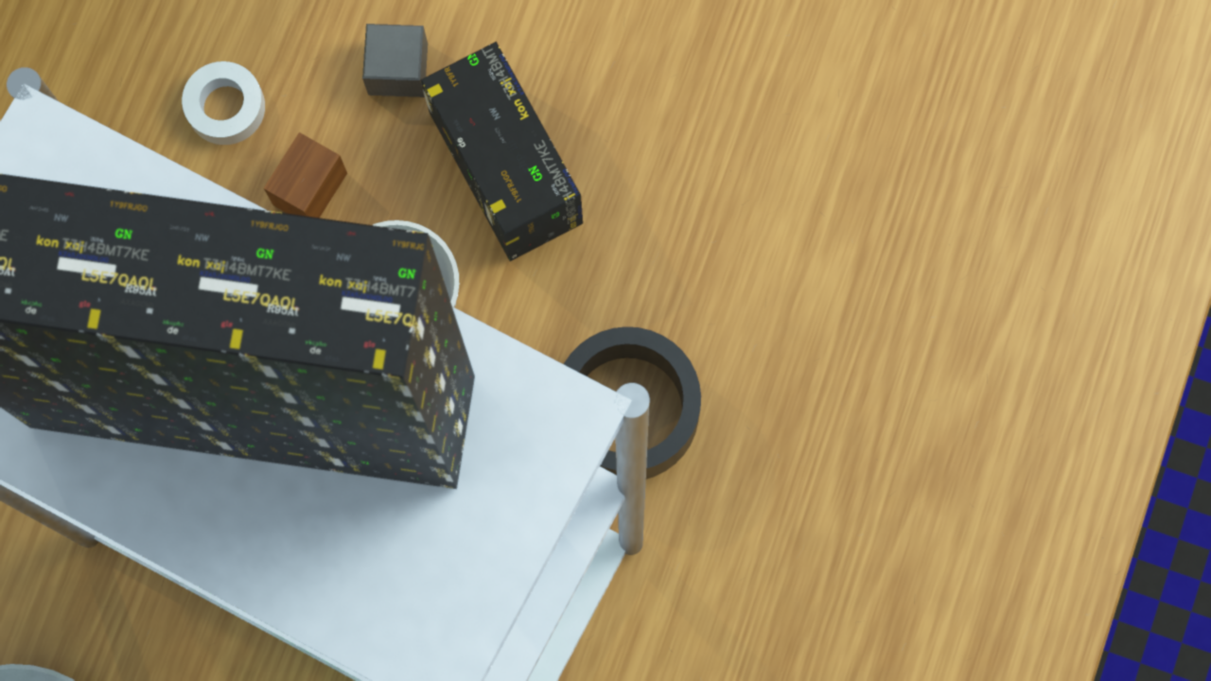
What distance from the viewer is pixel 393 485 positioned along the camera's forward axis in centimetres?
110.3

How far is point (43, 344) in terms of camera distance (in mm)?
882

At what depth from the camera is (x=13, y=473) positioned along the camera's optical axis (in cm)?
110.6

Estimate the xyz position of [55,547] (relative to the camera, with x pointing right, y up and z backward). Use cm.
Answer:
(-38.2, -14.3, -163.4)

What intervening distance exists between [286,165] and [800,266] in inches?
14.53

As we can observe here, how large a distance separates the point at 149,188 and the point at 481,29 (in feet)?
2.002

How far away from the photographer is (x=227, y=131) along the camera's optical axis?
5.501ft

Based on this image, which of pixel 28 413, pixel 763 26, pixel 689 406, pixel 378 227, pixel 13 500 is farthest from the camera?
pixel 763 26

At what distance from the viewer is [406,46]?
166.6 centimetres

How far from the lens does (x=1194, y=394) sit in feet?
7.631

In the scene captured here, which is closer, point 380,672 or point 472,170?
point 380,672

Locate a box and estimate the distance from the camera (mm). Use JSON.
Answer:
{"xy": [503, 150], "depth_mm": 1610}

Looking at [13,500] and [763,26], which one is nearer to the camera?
[13,500]

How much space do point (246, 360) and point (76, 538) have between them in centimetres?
78.0

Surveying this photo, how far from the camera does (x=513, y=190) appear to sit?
160.4cm

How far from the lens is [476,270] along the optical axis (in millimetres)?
1673

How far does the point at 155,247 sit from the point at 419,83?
0.830m

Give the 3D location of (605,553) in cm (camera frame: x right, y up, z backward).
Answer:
(0.0, -14.6, -161.4)
